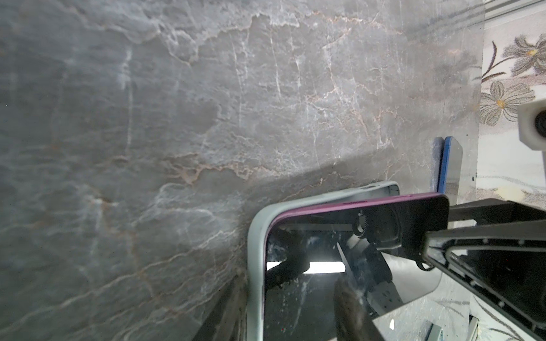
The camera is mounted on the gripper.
Operator: Which is farther from the spot the photo was taken from, the spot at pixel column 400, row 154 or the purple-edged black-screen phone @ column 307, row 240? Tell me briefly.
Robot: The spot at pixel column 400, row 154 is the farther one.
Operator: Which object has the greater depth, the spot at pixel column 340, row 32 or the spot at pixel column 439, row 103? Tell me briefly.
Robot: I think the spot at pixel column 439, row 103.
Operator: Is the spot at pixel column 527, row 198 nearer the camera than the spot at pixel column 188, row 44 is? True or false?
Robot: False
Operator: Say the depth of the spot at pixel column 182, row 53. Tell me briefly.
Robot: I'd say 8.1 cm.
Operator: How far into the scene is the spot at pixel column 176, row 323, counting from the camera? Tell me briefly.
Robot: About 8.6 cm from the camera.
